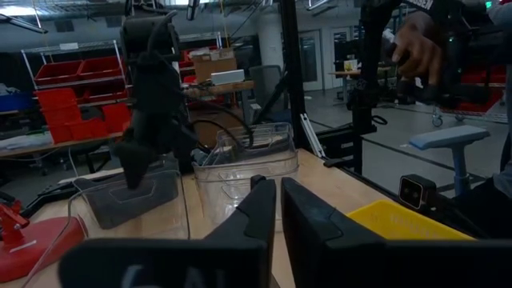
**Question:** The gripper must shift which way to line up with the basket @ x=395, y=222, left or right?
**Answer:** Right.

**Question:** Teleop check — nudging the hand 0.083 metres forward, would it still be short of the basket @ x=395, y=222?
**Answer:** Yep.

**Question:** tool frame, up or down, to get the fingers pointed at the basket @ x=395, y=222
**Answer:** Down.

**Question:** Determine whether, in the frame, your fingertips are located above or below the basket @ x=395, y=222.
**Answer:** Above.

